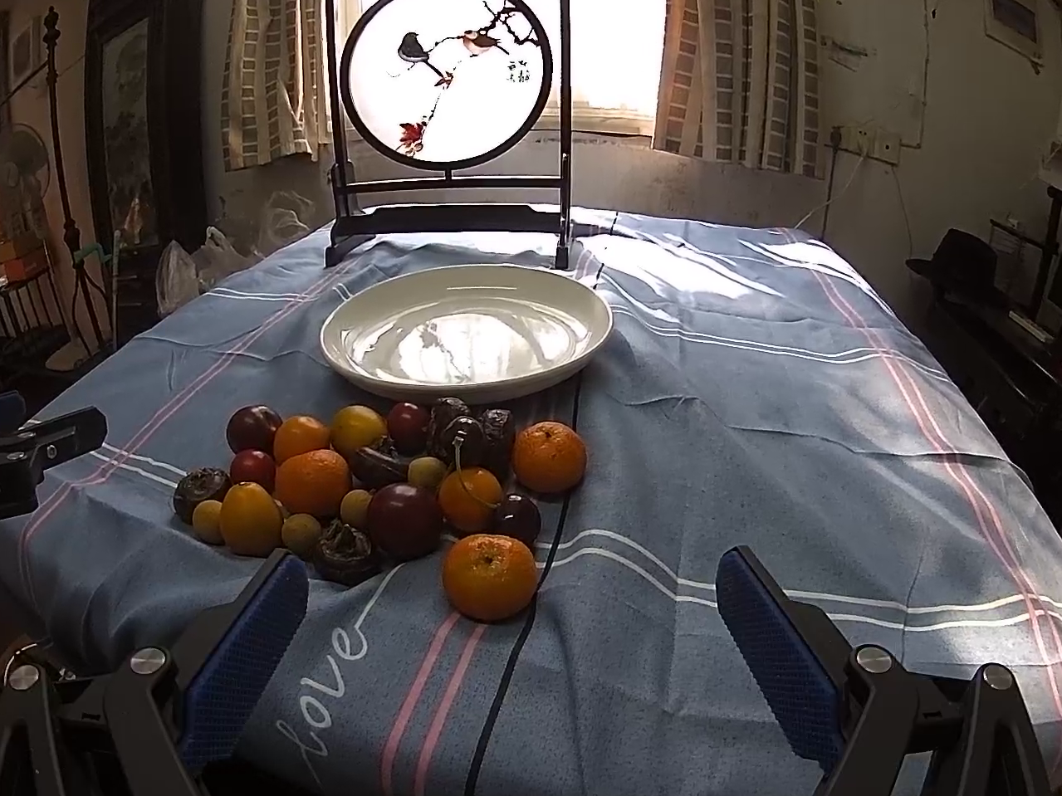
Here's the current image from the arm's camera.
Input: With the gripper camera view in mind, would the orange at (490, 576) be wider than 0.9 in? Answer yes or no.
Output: yes
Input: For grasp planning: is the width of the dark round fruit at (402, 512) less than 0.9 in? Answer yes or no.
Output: no
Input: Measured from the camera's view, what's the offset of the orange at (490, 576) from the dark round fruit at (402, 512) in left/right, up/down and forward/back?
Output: 1.8 in right; 0.8 in down; 1.3 in back
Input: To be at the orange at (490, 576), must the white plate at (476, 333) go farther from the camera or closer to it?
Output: closer
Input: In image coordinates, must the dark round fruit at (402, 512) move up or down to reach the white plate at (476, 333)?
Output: up
